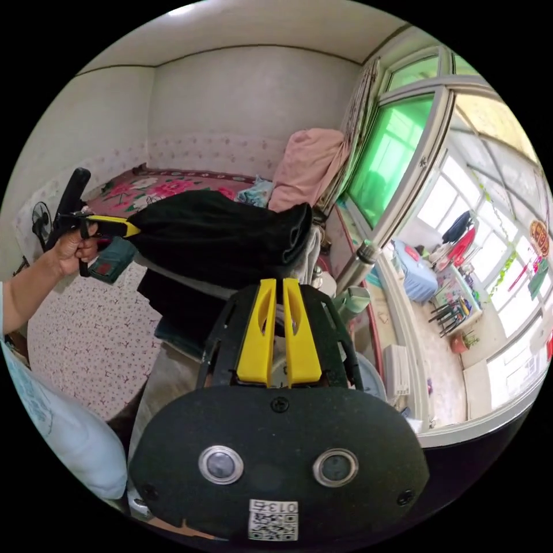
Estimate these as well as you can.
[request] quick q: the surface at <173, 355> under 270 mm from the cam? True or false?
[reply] false
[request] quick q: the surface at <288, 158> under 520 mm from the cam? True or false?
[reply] false
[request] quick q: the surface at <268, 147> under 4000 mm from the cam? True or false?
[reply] true
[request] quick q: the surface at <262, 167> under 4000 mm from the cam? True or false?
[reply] true
